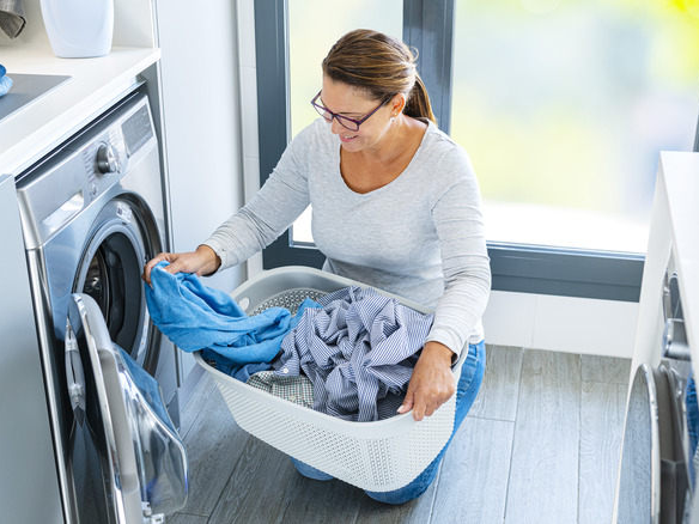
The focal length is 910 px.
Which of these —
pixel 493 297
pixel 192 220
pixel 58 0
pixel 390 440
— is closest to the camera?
pixel 390 440

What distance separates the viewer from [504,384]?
2484 mm

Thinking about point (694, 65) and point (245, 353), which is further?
point (694, 65)

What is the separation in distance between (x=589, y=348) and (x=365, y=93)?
1.24 metres

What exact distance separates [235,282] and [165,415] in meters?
1.26

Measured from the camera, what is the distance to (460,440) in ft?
7.34

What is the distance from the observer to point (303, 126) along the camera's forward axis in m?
2.65

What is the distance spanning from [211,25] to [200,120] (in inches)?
10.0

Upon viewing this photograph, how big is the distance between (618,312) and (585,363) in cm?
17

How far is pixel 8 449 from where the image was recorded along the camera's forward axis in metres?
1.40

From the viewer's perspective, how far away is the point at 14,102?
1.57 meters

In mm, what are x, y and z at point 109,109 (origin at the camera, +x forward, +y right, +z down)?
(1781, -473, -301)

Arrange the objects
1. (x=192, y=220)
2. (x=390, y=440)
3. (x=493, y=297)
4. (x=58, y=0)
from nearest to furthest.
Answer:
(x=390, y=440) < (x=58, y=0) < (x=192, y=220) < (x=493, y=297)

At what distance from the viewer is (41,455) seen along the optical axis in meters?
1.50

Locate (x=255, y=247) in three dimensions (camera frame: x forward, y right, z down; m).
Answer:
(1.95, -0.20, -0.03)

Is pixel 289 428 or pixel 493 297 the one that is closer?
pixel 289 428

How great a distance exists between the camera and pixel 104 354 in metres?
1.15

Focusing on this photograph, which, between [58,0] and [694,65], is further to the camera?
[694,65]

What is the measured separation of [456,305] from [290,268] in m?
0.43

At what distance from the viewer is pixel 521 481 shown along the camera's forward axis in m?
2.10

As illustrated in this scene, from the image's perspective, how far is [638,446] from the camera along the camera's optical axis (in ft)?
4.00

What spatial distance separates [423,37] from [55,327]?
1.35 meters

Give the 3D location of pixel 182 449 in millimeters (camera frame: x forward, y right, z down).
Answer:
(1301, -240, 269)
